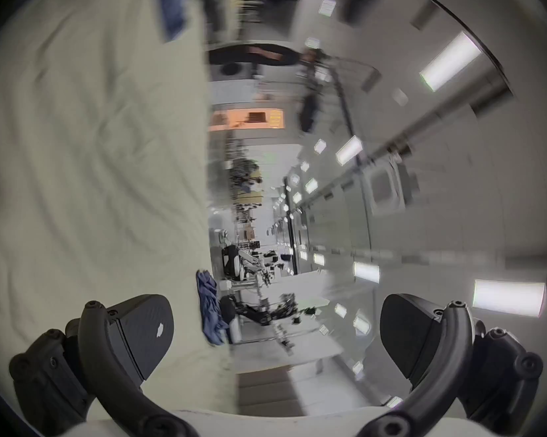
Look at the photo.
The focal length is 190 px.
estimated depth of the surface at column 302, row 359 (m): 2.30
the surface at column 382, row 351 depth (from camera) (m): 1.10
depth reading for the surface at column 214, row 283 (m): 0.83
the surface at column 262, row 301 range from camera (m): 3.65
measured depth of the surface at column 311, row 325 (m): 3.45
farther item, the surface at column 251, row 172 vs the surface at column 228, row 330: surface at column 251, row 172
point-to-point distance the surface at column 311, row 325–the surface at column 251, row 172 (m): 5.58
